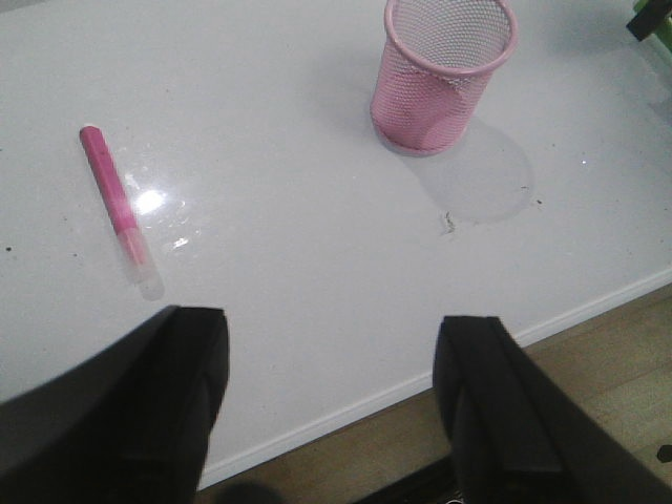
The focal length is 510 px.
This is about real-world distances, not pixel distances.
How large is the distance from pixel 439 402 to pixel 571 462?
0.038 meters

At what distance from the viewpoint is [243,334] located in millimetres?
344

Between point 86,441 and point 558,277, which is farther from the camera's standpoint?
point 558,277

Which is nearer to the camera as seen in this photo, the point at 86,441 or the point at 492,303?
the point at 86,441

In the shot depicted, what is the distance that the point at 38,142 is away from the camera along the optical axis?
0.396 meters

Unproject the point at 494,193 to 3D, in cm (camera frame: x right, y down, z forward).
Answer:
(12.3, -2.7, 40.4)

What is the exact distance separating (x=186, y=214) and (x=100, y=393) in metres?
0.311

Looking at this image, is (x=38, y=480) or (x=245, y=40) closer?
(x=38, y=480)

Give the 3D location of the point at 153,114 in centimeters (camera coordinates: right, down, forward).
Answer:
(-14.6, -9.1, 41.4)

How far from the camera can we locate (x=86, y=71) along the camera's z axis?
42.8cm

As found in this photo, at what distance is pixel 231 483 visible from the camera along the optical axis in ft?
1.000

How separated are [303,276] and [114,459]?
287mm

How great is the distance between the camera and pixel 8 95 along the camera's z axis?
0.414 metres

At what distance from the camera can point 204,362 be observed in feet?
0.314

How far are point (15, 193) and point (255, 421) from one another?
9.45 inches

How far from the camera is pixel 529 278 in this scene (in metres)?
0.375

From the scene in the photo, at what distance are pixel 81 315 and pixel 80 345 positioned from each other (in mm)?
20

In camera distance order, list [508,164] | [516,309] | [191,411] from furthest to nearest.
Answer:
[508,164] > [516,309] > [191,411]

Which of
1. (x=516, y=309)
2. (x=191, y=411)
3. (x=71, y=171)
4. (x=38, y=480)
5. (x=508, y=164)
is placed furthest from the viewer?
(x=508, y=164)

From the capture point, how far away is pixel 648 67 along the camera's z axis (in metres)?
0.471

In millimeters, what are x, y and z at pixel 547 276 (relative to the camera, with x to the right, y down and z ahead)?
(153, 35, 376)

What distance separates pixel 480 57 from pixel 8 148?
358mm

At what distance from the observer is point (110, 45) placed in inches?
17.38
